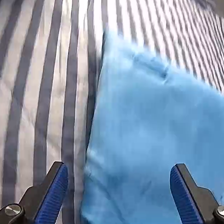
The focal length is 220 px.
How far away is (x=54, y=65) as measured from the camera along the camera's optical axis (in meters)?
0.183

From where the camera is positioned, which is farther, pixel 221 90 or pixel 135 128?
pixel 221 90

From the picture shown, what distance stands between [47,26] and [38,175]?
137 mm

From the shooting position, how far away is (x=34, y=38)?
181 mm

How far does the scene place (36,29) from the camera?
0.610 feet

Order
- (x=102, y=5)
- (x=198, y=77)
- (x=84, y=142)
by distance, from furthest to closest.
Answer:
(x=198, y=77), (x=102, y=5), (x=84, y=142)

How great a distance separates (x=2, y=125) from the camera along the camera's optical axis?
0.139 meters

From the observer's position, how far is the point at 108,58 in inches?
7.64

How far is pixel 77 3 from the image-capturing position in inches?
9.26

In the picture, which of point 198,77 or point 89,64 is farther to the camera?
point 198,77

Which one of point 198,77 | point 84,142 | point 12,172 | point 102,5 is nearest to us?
point 12,172

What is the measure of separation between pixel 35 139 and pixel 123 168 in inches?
2.61

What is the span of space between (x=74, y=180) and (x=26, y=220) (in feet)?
0.292

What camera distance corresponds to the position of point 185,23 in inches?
16.33

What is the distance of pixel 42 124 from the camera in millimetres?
158

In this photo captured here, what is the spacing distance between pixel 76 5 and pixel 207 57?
0.297 m

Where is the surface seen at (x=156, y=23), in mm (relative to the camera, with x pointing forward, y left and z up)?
(336, -72, 146)

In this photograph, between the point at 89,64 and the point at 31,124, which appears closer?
the point at 31,124

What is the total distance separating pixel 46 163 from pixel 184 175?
95 millimetres

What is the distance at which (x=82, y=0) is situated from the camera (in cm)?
24.2

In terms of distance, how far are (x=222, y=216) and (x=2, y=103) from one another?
0.148m

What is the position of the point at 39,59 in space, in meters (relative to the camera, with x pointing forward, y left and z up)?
(0.176, 0.061, 0.044)

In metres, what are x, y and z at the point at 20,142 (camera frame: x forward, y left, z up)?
(0.142, 0.064, -0.021)
